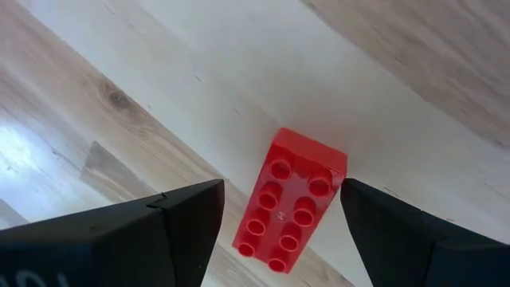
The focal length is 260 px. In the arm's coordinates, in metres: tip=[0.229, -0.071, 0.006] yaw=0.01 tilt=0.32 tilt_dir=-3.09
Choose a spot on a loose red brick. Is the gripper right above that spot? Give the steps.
Loose red brick: pixel (291, 202)
Where the gripper would land: (281, 191)
Offset right in the picture ≈ 0.005 m
Offset up in the picture ≈ -0.003 m
Picture right, in the arm's axes = (cos(yaw), sin(yaw)) = (cos(0.01), sin(0.01)) = (1.000, 0.010)
Picture up, in the arm's axes = (-sin(yaw), cos(yaw)) = (-0.010, 1.000)
Move = offset right · picture right + offset up · picture up = 0.005 · (1.000, 0.010) + (-0.003) · (-0.010, 1.000) = (0.005, -0.003) m
Target = tip + move = (0.229, -0.071) + (0.005, -0.003) = (0.234, -0.074) m
Distance to move = √(0.005² + (-0.003)²) = 0.006 m
Lined up (within 0.02 m)? 0.006 < 0.02, so yes
